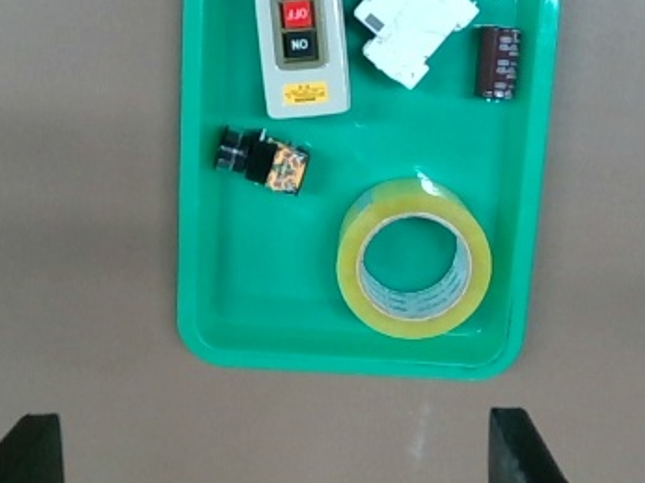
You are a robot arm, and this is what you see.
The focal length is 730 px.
### Looking at this frame, should the TCP go left to align with the tape at (437, 310)? Answer yes or no.
no

### Give the lateral move that would center the gripper on the green tray at (258, 291). Roughly is fine.
4 cm to the left

### Distance of the green tray at (258, 291) from the lens? Roughly is fine.
~57 cm

